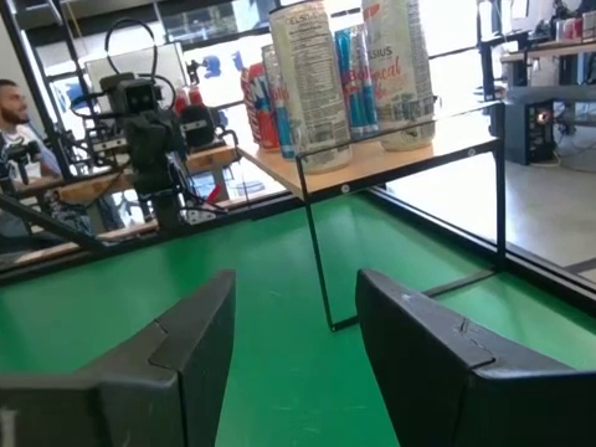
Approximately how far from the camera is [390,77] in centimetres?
41.7

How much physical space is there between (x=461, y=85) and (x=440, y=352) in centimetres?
408.5

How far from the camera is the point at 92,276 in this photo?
71.0 cm

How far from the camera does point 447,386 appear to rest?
0.215 ft

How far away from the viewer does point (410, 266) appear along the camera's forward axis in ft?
1.700

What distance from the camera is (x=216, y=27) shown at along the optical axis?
10.349 ft

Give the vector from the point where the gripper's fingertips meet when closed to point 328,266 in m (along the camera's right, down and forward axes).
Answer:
(0.038, 0.040, 0.454)

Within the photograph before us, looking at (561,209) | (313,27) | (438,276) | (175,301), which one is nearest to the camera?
(313,27)

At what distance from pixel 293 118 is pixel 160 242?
48.8 cm

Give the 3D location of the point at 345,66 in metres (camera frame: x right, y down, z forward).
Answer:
(0.056, -0.188, 0.487)

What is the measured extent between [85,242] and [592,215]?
258.8 centimetres

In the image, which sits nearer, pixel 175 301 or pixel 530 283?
pixel 530 283

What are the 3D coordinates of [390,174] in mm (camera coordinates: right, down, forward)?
(85, -46, 382)

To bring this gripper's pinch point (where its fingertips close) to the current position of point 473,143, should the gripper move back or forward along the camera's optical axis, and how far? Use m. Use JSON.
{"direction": "forward", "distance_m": 0.291}

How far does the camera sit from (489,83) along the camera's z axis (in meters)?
3.605

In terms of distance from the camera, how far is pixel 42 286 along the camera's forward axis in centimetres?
71.4

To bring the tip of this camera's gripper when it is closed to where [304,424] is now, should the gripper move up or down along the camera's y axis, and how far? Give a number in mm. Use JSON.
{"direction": "down", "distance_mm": 140}

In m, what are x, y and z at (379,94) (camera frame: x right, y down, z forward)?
(0.085, -0.136, 0.433)

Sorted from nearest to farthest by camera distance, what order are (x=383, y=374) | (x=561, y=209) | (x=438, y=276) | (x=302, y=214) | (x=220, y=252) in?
(x=383, y=374)
(x=438, y=276)
(x=220, y=252)
(x=302, y=214)
(x=561, y=209)

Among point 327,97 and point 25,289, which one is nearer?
point 327,97

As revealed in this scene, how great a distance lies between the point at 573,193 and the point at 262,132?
109.27 inches

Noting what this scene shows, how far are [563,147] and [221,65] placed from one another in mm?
2931

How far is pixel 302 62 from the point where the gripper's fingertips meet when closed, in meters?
0.343

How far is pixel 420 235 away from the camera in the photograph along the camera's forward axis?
1.964 ft

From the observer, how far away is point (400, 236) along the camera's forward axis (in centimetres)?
60.8

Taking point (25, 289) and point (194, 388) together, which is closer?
point (194, 388)

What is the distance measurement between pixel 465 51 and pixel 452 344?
13.386ft
